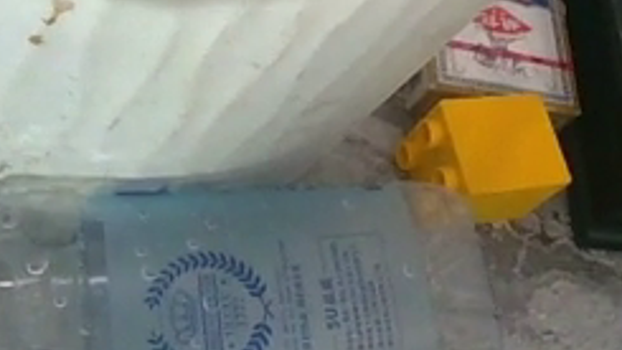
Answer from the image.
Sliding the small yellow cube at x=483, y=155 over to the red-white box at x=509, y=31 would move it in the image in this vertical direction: up.
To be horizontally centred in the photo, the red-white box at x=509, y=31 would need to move left.
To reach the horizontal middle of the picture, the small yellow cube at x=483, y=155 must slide left.
